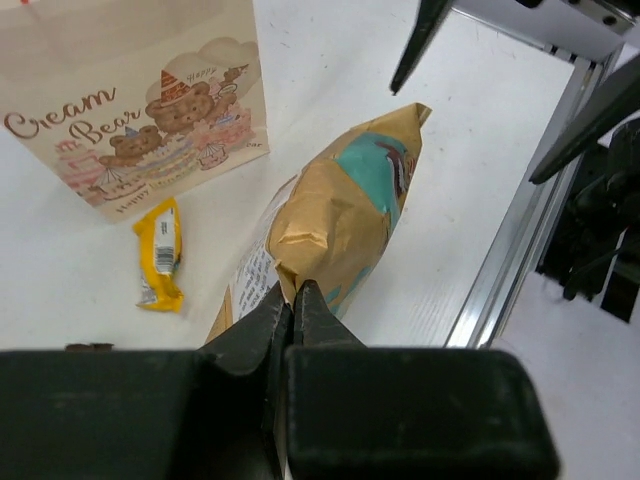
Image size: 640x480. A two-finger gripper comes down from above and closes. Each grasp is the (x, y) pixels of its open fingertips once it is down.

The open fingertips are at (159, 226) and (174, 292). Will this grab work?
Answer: No

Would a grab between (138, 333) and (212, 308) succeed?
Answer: No

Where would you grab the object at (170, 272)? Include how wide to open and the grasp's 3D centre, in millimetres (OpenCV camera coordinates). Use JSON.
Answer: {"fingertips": [[129, 262], [203, 253]], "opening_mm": 81, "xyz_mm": [-160, 16, 432]}

